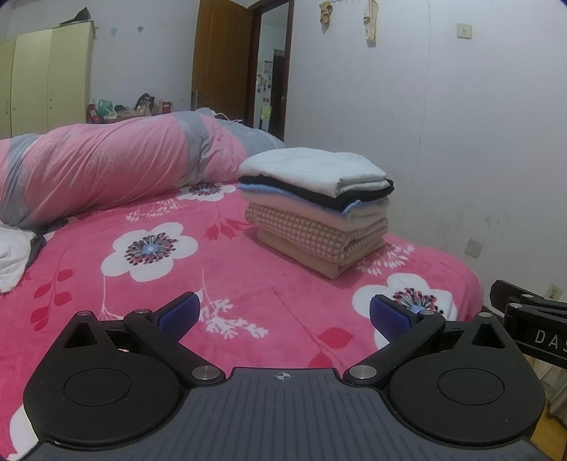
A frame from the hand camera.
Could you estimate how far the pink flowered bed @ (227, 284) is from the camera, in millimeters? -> 486 millimeters from the camera.
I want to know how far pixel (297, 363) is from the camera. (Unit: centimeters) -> It's 32.7 centimeters away.
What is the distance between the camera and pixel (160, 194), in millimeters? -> Its depth is about 859 millimeters.
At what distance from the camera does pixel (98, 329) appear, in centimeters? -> About 7.1 centimeters.
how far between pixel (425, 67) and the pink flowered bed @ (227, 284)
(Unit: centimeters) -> Approximately 137.0 centimeters.
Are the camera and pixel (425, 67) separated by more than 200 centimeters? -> No
